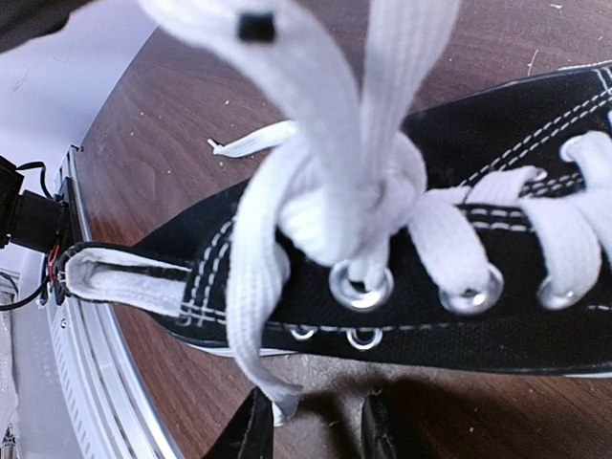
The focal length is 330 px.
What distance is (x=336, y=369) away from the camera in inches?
4.22

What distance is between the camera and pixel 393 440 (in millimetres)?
62

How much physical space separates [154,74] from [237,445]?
0.36 m

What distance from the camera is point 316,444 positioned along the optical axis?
101 mm

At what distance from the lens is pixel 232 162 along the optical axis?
0.561 ft

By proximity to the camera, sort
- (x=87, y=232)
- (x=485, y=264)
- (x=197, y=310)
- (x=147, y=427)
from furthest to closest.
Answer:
(x=87, y=232) > (x=147, y=427) > (x=197, y=310) > (x=485, y=264)

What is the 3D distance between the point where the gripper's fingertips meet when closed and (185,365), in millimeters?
86

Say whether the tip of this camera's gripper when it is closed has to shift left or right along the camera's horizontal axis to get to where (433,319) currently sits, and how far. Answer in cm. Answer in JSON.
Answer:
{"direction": "right", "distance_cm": 1.8}

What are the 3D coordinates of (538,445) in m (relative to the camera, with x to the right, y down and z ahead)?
(0.068, 0.065, 0.065)

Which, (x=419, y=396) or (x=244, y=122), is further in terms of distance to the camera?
(x=244, y=122)

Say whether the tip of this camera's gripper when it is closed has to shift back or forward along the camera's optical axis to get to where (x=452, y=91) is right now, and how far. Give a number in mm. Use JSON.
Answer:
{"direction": "forward", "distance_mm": 23}

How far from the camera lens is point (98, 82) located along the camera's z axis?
1.326 ft

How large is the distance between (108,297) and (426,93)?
143 mm

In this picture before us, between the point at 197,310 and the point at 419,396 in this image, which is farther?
the point at 419,396

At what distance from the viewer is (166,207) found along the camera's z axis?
19.5 cm

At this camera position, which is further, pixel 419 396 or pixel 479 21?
pixel 479 21

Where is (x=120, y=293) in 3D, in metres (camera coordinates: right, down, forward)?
(-0.062, 0.021, 0.091)

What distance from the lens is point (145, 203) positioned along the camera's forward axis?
0.698 ft

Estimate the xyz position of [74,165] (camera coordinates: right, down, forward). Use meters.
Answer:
(-0.348, -0.090, 0.384)

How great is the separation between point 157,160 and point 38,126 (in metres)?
0.38

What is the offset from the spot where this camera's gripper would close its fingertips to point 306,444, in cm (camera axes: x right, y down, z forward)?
(-0.3, 2.6, 1.1)

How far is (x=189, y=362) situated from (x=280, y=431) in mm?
61

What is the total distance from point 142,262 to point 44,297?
0.35 metres

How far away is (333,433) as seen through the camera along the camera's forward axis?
0.10 m

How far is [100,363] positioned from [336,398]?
192 millimetres

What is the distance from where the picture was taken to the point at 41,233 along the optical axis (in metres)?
0.27

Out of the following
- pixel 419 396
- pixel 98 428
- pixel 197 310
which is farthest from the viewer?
pixel 98 428
